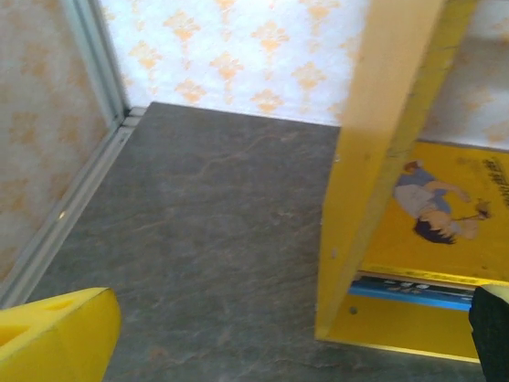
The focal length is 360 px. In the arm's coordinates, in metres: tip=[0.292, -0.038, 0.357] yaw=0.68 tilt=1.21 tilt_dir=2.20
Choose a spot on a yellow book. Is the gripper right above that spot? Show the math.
Yellow book: pixel (475, 227)
Where the gripper would land: below the picture
Gap right in the picture ≈ 0.179 m
Gap up in the picture ≈ 0.141 m
Picture right, in the arm's axes = (cos(yaw), sin(yaw)) = (cos(0.68), sin(0.68)) = (0.778, 0.629)
Picture up, in the arm's axes = (-sin(yaw), cos(yaw)) = (-0.629, 0.778)
Move = gap right × picture right + gap up × picture up = 0.179 × (0.778, 0.629) + 0.141 × (-0.629, 0.778) = (0.051, 0.222) m
New position = tip + move = (0.292, -0.038) + (0.051, 0.222) = (0.343, 0.184) m
Length of the move = √(0.051² + 0.222²) = 0.228 m
Lined up (within 0.02 m)? 0.228 ≥ 0.02, so no
